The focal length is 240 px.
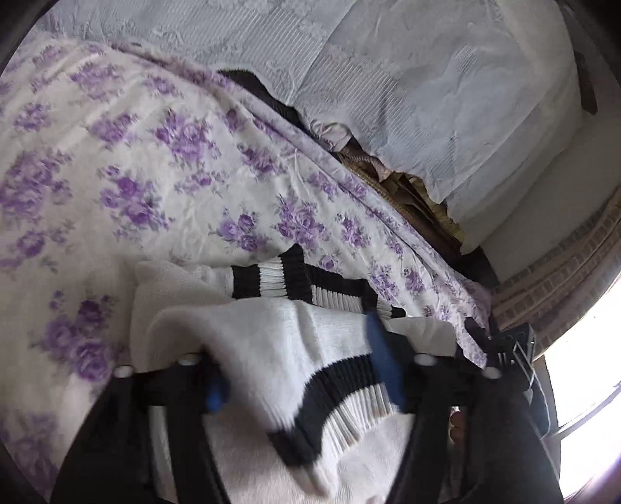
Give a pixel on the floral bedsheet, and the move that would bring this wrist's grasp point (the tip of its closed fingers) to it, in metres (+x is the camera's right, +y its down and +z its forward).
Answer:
(127, 186), offset (-0.129, -0.084, 0.000)

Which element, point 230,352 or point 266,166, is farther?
point 266,166

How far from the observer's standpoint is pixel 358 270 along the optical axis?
305mm

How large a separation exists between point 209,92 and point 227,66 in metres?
0.11

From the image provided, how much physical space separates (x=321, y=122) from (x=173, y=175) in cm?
34.7

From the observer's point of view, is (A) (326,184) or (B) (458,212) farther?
(B) (458,212)

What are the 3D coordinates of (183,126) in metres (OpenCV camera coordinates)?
(-0.126, -0.131, 0.193)

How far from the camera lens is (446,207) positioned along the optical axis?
621 millimetres

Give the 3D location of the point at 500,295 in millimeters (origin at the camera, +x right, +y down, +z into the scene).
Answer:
(724, 153, 671)

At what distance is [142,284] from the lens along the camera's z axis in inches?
4.37

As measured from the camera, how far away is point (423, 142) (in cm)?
44.5

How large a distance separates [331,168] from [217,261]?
0.24 metres

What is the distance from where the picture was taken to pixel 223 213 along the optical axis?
0.657 feet

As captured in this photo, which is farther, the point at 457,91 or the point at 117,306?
the point at 457,91

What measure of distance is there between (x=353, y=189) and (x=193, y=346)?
1.057 feet

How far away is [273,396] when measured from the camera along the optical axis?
9.1 cm

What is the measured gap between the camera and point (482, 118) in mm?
383

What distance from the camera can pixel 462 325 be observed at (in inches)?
19.86
